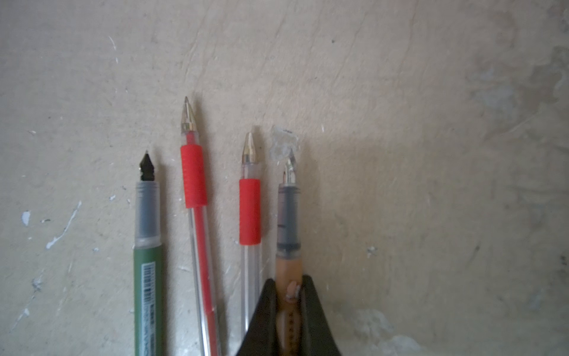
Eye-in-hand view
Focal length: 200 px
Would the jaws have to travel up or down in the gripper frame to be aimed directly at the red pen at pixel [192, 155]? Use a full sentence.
In the end effector's frame, pointing straight at the red pen at pixel [192, 155] requires the gripper to move up.
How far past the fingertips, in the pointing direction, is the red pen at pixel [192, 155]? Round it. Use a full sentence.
For the fingertips to be even with the red pen at pixel [192, 155], the arm must advance 3 centimetres.
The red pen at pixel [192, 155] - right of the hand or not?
No
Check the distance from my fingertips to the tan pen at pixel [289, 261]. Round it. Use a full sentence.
The tan pen at pixel [289, 261] lies roughly 2 centimetres from the fingertips.
